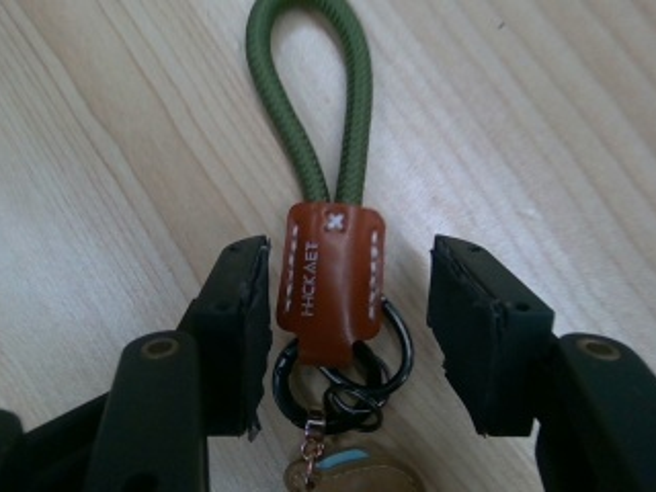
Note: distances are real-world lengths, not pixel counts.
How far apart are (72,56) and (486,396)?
0.141 meters

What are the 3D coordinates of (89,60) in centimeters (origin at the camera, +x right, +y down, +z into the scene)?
(-7.0, -5.5, 12.8)

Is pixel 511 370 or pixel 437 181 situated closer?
pixel 511 370

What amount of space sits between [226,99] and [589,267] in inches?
4.27

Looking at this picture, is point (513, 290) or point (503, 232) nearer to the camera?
point (513, 290)

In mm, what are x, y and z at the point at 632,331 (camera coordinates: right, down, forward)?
(79, 22, 117)

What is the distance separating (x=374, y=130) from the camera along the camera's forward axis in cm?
12.3

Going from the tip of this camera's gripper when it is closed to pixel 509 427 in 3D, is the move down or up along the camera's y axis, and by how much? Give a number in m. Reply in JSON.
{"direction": "down", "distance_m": 0.023}

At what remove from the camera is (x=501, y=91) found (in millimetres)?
123

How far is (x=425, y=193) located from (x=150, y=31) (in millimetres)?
92

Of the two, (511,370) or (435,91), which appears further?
(435,91)

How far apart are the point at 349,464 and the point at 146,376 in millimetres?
72

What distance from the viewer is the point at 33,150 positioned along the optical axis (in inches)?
4.99

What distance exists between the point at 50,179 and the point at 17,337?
1.81 inches

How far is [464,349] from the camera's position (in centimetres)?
8.1

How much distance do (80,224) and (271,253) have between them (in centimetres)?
5.6

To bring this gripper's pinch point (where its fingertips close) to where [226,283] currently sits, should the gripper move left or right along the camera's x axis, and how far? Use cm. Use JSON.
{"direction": "left", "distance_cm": 2.3}

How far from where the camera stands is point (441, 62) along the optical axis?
12.4 cm

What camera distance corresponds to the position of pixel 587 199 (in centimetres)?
12.0

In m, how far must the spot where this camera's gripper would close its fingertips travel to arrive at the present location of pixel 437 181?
0.036

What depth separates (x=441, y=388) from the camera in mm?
118

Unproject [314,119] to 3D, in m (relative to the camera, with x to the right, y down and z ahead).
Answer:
(-0.004, -0.035, 0.124)

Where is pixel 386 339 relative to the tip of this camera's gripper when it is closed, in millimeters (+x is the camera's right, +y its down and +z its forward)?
(10, 18, 7)

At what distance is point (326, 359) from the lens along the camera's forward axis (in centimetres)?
10.6

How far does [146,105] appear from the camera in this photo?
0.126 meters
